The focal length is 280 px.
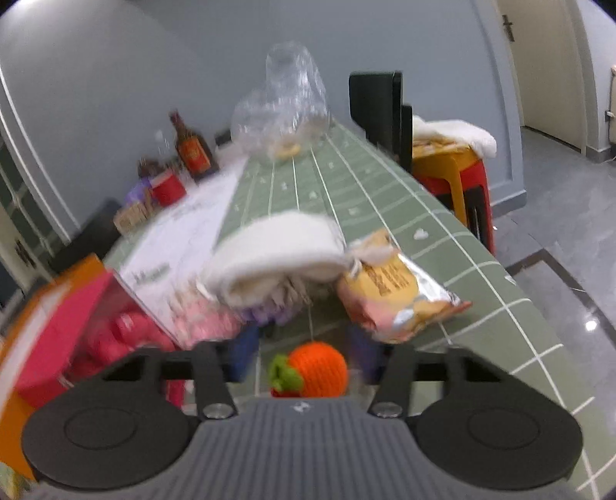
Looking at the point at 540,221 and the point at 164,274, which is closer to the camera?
the point at 164,274

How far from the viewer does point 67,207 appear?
102.0 centimetres

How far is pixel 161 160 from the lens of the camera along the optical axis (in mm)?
961

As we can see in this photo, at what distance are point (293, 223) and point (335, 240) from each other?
0.044 m

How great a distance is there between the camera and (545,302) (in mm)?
803

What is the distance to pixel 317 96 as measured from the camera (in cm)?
68.2

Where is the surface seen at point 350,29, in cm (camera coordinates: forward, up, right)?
(76.2, 80.7, 16.7)

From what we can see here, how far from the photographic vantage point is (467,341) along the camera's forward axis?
0.168 m

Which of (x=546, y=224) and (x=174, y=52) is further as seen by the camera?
(x=546, y=224)

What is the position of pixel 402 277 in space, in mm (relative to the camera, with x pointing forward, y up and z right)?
(203, -13, 73)

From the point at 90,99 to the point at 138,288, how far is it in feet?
3.096

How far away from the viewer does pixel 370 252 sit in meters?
0.218

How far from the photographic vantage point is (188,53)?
76.1 centimetres

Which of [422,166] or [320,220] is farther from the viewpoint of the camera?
[422,166]

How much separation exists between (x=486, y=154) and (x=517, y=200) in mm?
698

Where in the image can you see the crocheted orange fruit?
[317,370]

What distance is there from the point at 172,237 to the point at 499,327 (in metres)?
0.585

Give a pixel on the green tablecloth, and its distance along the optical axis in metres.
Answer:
[385, 192], 0.355 metres

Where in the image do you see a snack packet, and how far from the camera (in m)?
[397, 296], 0.190 m

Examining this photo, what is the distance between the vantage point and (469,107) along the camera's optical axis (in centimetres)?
93.7
